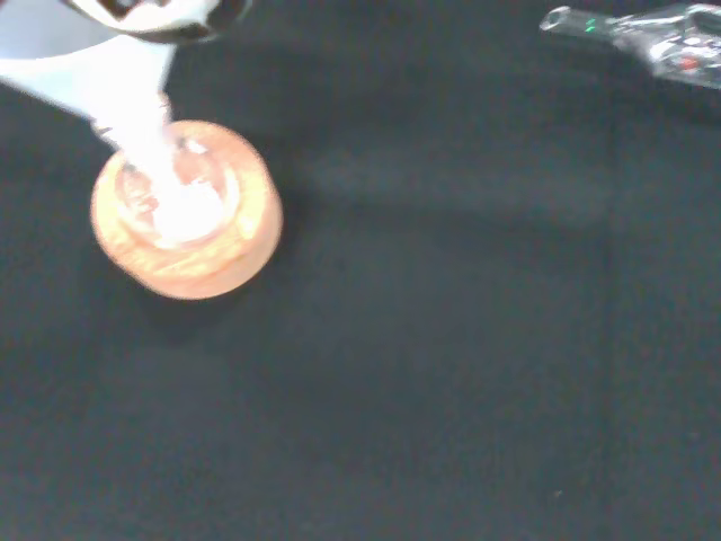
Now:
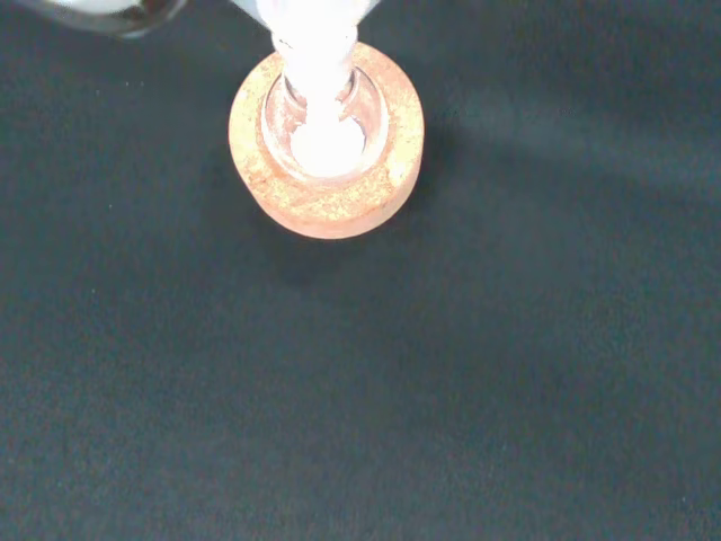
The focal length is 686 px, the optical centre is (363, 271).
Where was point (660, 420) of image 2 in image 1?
[520, 417]
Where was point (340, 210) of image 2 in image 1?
[201, 266]
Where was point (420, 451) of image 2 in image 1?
[304, 480]
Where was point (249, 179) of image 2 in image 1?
[114, 251]
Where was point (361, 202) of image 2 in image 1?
[218, 257]
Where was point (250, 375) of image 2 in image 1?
[140, 433]
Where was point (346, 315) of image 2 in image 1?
[225, 364]
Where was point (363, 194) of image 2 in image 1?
[220, 250]
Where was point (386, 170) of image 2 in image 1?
[238, 227]
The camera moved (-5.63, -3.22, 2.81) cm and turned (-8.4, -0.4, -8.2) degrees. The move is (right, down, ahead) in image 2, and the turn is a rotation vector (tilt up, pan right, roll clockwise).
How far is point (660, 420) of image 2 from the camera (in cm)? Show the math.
In image 1: (520, 417)
Lens distortion: small
Without the rotation = (520, 417) rotated by (8.4, 0.4, 8.2) degrees = (507, 335)
Disparity in x = 507 - 660 = -153 px
Pixels from centre = 507 - 363 = 144 px
Depth = (focal length × move right - pixels from centre × move ahead) / disparity = (686 × (-5.63) - 144 × 2.81) / (-153) = (-3862.18 - 404.64) / (-153) = -4266.82 / (-153) = 27.9 cm
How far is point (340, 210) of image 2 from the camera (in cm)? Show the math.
In image 1: (201, 266)
Lens distortion: small
Without the rotation = (201, 266) rotated by (8.4, 0.4, 8.2) degrees = (213, 142)
Disparity in x = 213 - 340 = -127 px
Pixels from centre = 213 - 363 = -150 px
Depth = (focal length × move right - pixels from centre × move ahead) / disparity = (686 × (-5.63) - (-150) × 2.81) / (-127) = (-3862.18 - (-421.5)) / (-127) = -3440.68 / (-127) = 27.1 cm
